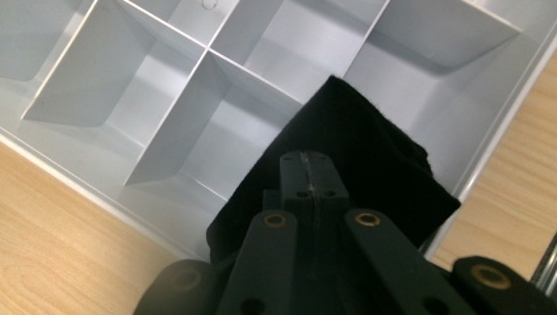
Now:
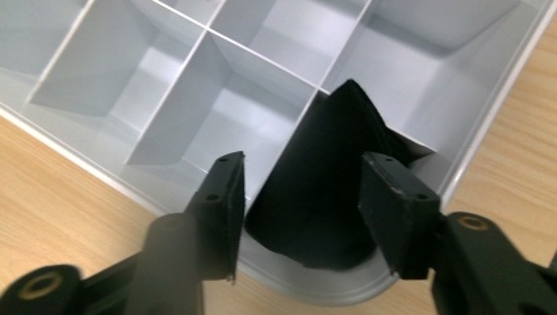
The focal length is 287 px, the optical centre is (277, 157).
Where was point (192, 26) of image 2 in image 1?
[193, 45]
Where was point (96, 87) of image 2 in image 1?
[92, 98]
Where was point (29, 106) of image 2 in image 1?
[23, 124]
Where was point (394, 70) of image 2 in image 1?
[394, 86]
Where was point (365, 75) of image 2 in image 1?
[365, 88]
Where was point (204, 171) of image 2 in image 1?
[201, 183]
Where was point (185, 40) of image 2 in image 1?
[185, 52]
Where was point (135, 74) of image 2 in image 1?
[132, 82]
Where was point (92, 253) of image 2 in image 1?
[88, 263]
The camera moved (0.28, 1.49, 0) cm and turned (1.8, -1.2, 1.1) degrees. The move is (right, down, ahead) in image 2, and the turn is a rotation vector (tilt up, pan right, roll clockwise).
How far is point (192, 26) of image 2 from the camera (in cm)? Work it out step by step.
In image 1: (193, 45)
Lens distortion: small
With the camera's turn undone = (193, 45) rotated by (-1.8, 1.2, -1.1) degrees = (198, 57)
Parallax in y = 57 - 26 = 31 px
Pixels from centre = 57 - 157 = -100 px
Depth = (focal length * move down - pixels from centre * move ahead) / parallax = (287 * 1.49 - (-100) * 0) / 31 = (427.63 - 0) / 31 = 427.63 / 31 = 13.8 cm
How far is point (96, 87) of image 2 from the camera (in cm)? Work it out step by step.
In image 1: (92, 98)
Lens distortion: small
With the camera's turn undone = (92, 98) rotated by (-1.8, 1.2, -1.1) degrees = (100, 111)
Parallax in y = 111 - 87 = 24 px
Pixels from centre = 111 - 157 = -46 px
Depth = (focal length * move down - pixels from centre * move ahead) / parallax = (287 * 1.49 - (-46) * 0) / 24 = (427.63 - 0) / 24 = 427.63 / 24 = 17.8 cm
